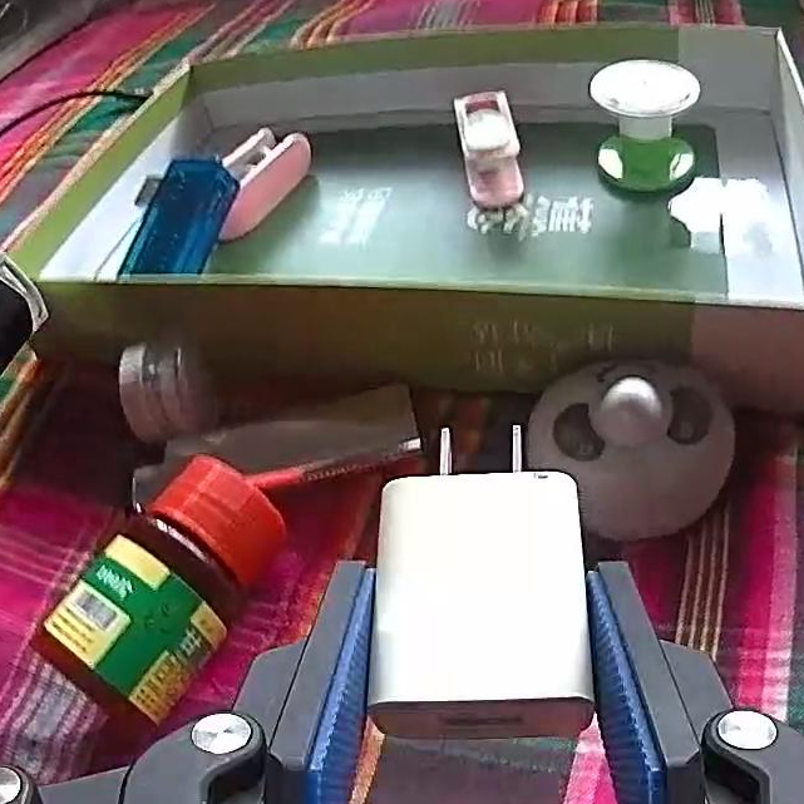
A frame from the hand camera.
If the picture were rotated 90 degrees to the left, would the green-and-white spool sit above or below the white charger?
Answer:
above
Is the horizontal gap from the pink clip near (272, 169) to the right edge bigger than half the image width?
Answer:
yes
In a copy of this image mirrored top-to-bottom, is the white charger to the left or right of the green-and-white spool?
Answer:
left
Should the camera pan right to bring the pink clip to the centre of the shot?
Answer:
no
